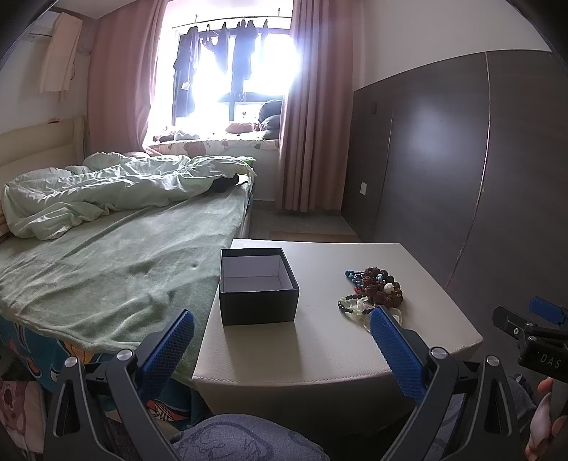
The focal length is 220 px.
Work out how far the surface at 272,105 is from the surface at 229,147. Measure in cm. Number only.
Answer: 60.7
At what distance from the camera does the surface at 229,147 appear in cm? Number only.
Answer: 182.5
Estimate the true distance between the surface at 357,330 and the surface at 330,415. Measure in cm. Number only.
Answer: 14.1
Depth to the surface at 349,296, please. Measure in cm. Number only.
Answer: 35.3
Distance between the surface at 349,296 and the surface at 195,263 please
Measure in cm. Number only.
Answer: 30.1
Is the surface at 272,105 further away from the camera than the surface at 444,294? Answer yes or no.
Answer: yes
depth of the surface at 330,415
Measure in cm. Number only.
Answer: 23.4
Which is nearer in depth, the surface at 357,330 or the surface at 195,263?
Answer: surface at 357,330
